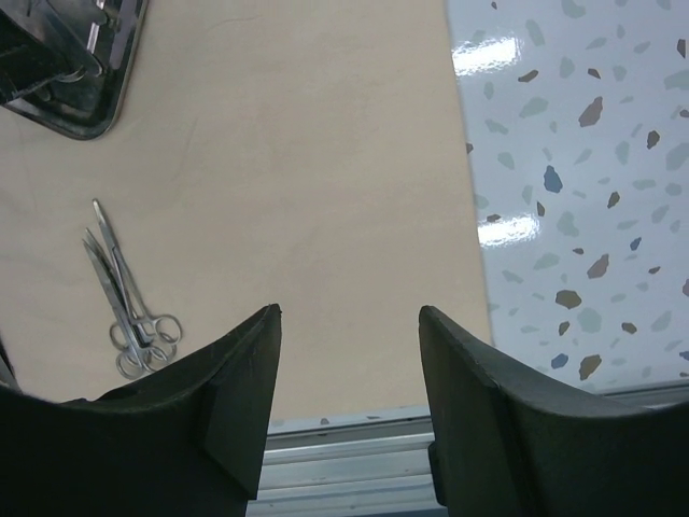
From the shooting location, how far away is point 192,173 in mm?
340

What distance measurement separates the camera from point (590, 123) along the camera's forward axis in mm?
306

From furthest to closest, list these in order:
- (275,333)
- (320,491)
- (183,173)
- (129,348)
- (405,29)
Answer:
(320,491), (129,348), (183,173), (405,29), (275,333)

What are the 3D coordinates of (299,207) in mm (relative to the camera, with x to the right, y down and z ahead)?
(-43, -46, 340)

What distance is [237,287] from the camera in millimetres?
365

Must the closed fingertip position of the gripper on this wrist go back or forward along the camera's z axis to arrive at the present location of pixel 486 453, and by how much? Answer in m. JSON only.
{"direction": "back", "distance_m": 0.075}

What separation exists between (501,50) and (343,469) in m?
0.389

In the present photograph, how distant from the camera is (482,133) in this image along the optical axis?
314 millimetres

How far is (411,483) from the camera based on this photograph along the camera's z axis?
16.20 inches

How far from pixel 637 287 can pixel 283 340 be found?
29.8 centimetres

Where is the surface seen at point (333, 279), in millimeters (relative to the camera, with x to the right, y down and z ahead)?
(-17, 12, 356)

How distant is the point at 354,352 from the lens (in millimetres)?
374

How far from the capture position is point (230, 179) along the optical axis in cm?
33.8

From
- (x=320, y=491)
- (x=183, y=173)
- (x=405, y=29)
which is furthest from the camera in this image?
(x=320, y=491)

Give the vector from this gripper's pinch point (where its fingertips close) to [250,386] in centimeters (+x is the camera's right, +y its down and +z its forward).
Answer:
(-2.4, 1.2, -4.5)

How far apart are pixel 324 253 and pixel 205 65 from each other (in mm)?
169

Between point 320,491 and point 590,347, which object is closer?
point 590,347

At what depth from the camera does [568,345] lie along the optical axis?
357mm

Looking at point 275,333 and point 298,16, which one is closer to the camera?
point 275,333

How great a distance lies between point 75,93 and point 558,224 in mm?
391

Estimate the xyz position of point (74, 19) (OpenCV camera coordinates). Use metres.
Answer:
(-0.208, -0.183, 0.313)

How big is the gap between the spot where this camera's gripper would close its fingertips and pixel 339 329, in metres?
0.223

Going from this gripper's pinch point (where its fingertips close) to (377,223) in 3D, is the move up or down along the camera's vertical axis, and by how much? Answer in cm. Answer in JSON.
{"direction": "up", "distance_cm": 5.1}

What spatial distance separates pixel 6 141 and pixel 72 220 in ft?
0.259

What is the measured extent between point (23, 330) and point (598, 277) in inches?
20.40

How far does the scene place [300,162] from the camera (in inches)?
12.98

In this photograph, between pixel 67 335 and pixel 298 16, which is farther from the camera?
pixel 67 335
